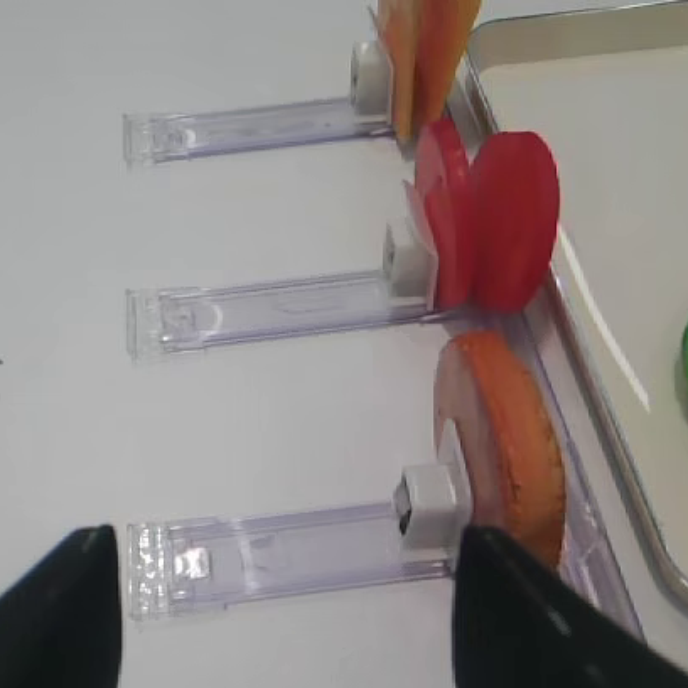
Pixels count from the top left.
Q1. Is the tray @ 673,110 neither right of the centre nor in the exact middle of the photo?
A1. No.

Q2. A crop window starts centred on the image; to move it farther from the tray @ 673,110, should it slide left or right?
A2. Left.

